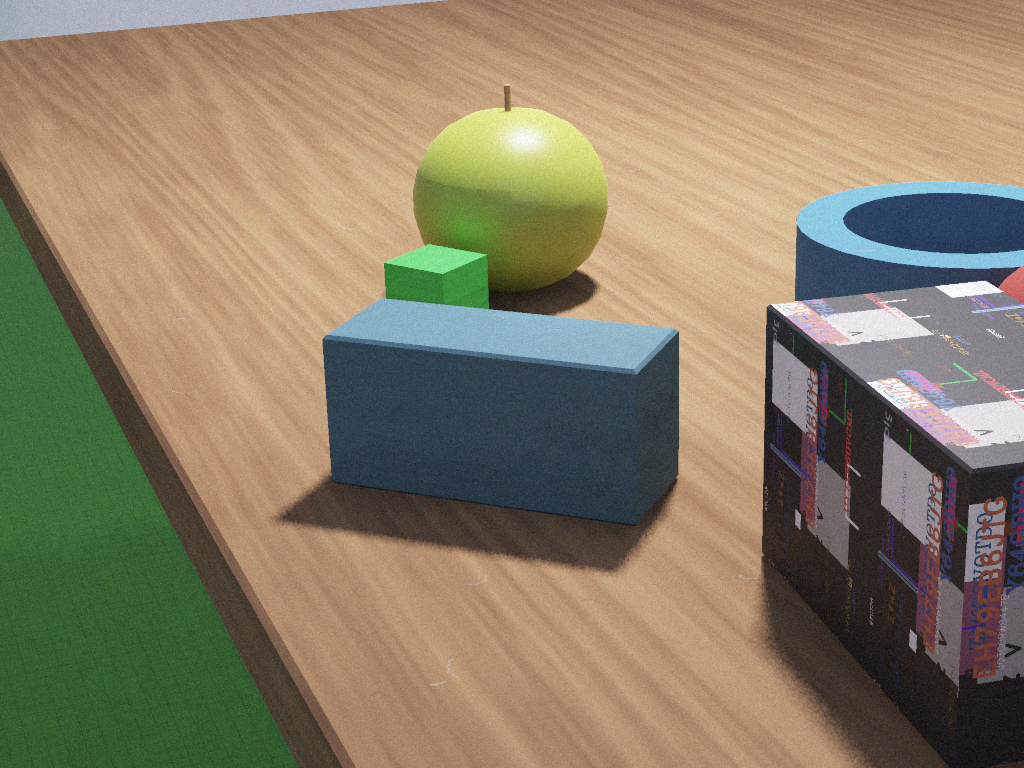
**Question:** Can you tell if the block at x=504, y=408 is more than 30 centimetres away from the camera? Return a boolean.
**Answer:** True

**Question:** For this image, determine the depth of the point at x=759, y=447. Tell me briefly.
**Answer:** Roughly 59.9 centimetres from the viewpoint.

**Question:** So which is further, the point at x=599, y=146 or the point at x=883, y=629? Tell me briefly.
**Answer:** That would be the point at x=599, y=146.

